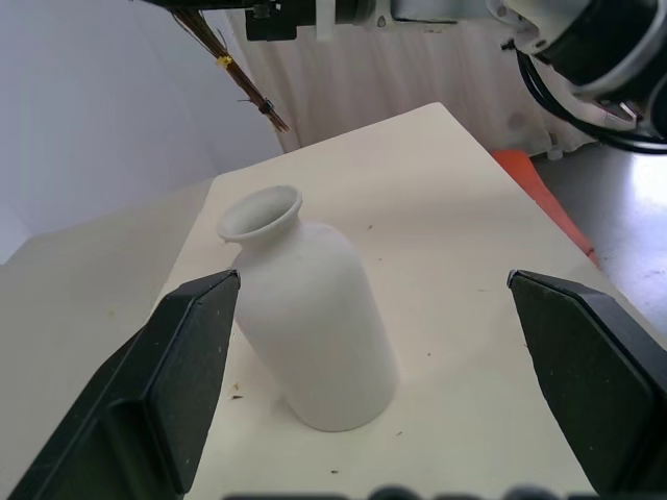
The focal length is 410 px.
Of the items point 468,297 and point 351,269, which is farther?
point 468,297

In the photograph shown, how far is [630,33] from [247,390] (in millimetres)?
325

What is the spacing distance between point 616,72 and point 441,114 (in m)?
0.381

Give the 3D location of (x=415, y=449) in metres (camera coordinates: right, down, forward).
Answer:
(0.045, 0.110, 0.226)

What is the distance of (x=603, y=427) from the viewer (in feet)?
0.226

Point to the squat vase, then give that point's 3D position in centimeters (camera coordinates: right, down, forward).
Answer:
[312, 323], at (-1.1, 3.5, 19.9)

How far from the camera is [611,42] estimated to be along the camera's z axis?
0.228m

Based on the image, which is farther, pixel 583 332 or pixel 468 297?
pixel 468 297

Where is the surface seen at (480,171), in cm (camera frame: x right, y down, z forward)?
(15.5, -8.4, 43.3)

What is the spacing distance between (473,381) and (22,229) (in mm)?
803

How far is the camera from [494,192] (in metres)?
0.394

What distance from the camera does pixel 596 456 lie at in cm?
7.1

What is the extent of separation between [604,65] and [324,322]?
22.0 cm

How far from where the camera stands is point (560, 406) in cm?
8.2

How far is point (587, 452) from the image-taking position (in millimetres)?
74

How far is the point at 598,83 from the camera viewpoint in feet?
0.807

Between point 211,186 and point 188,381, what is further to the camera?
point 211,186

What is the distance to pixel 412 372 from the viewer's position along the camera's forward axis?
26.6cm
